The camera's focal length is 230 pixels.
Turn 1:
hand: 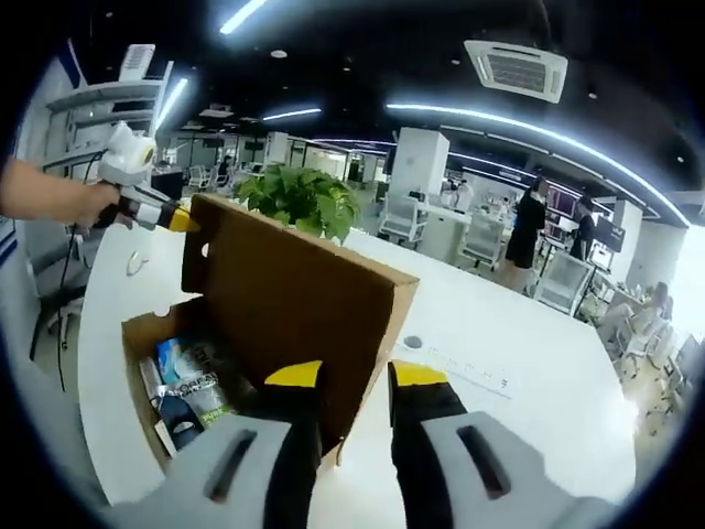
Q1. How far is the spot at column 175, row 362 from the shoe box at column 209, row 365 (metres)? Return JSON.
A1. {"result_m": 0.06}

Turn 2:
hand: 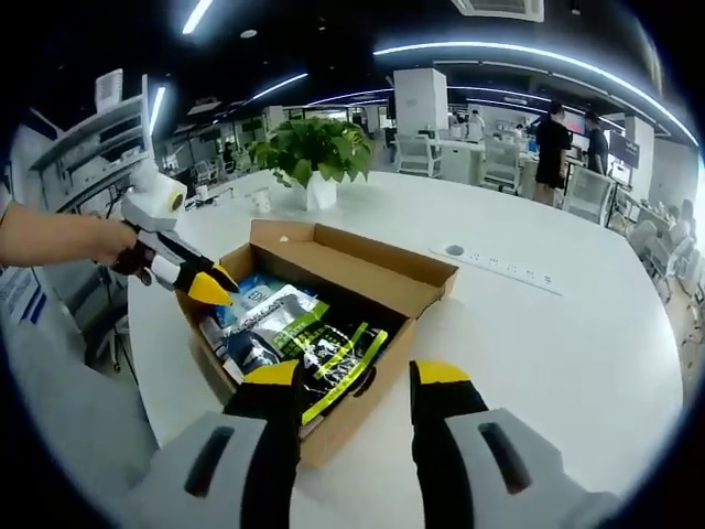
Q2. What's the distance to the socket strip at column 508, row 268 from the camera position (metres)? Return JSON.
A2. {"result_m": 0.38}

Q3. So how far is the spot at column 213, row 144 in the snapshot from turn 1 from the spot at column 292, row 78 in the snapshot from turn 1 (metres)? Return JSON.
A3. {"result_m": 3.65}

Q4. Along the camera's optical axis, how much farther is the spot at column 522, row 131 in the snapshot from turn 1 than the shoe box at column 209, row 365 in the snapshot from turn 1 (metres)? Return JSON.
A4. {"result_m": 2.77}

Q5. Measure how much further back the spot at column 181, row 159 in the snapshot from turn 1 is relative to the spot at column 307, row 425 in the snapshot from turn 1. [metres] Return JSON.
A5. {"result_m": 4.60}

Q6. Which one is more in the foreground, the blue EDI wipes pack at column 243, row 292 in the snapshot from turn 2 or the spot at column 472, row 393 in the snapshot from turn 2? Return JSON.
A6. {"result": "spot at column 472, row 393 in the snapshot from turn 2"}

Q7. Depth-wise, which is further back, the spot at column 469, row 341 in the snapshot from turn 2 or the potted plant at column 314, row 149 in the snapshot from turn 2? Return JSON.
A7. {"result": "potted plant at column 314, row 149 in the snapshot from turn 2"}

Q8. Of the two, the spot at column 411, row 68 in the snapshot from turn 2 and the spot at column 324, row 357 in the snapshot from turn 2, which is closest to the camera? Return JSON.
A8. {"result": "spot at column 324, row 357 in the snapshot from turn 2"}

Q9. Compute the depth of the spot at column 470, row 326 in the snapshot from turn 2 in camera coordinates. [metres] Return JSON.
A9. {"result_m": 0.28}

